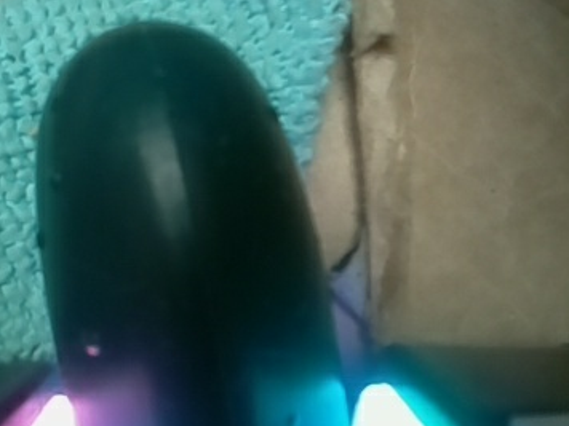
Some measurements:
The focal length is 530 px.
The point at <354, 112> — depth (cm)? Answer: 7 cm from the camera.
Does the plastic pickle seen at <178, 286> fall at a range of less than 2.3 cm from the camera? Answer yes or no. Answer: No.
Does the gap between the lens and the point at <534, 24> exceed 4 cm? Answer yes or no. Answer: Yes.
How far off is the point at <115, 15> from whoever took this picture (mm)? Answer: Roughly 63 mm from the viewpoint.
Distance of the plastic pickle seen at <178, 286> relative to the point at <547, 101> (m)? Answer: Around 0.06 m, point to point.
